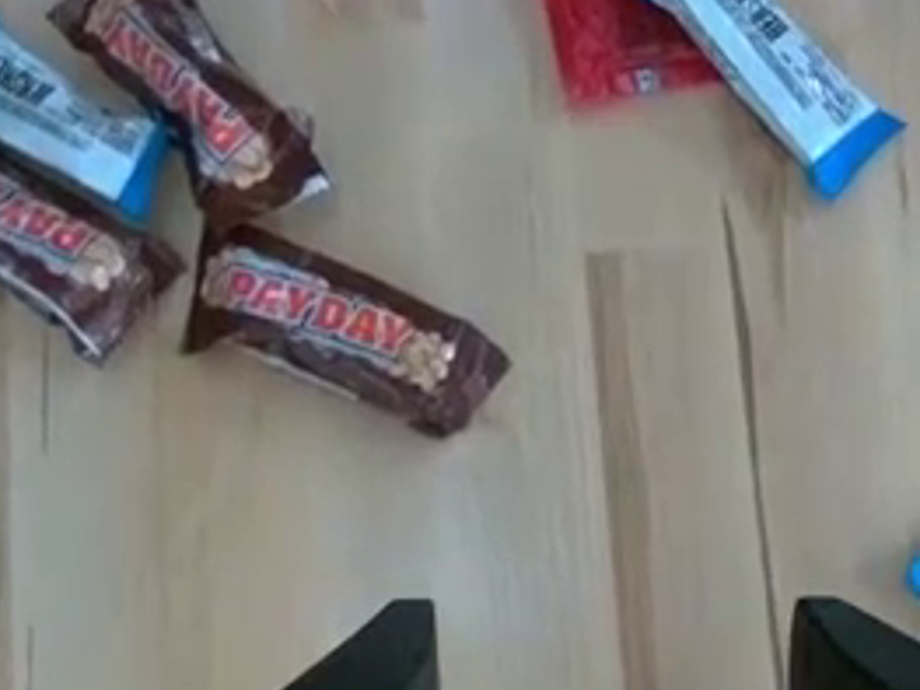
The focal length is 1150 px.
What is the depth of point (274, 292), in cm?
32.7
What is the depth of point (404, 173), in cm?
35.2
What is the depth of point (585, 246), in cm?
34.8
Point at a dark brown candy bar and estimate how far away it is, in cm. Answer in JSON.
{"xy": [288, 302], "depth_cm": 32.6}
